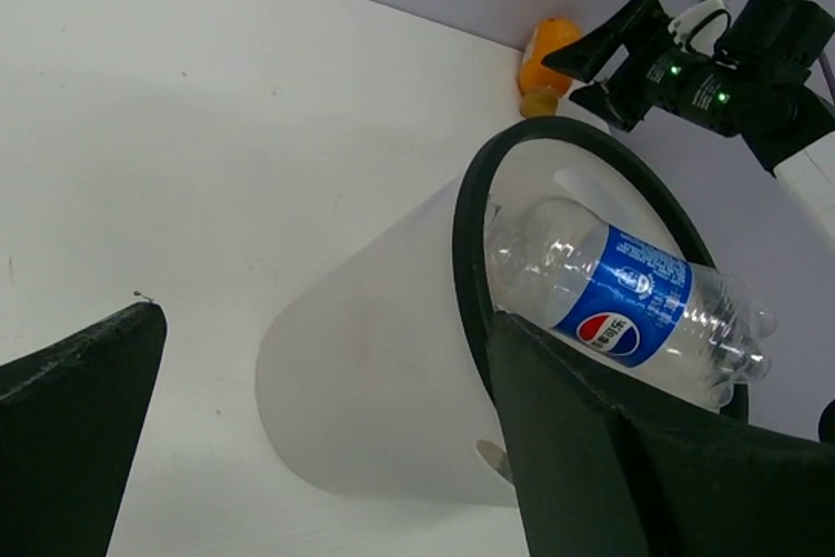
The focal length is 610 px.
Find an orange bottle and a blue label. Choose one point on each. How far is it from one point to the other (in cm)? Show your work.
Orange bottle: at (543, 86), depth ≈ 71.2 cm
Blue label: at (626, 314), depth ≈ 26.1 cm
Gap in the image plane ≈ 25.0 cm
Depth gap = 71.2 - 26.1 = 45.1 cm
Straight-line distance = sqrt(gap in the image plane^2 + depth gap^2) = sqrt(25.0^2 + 45.1^2) = 51.6 cm
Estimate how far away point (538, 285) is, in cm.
27.6
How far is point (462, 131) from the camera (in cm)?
65.8
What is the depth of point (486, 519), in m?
0.498
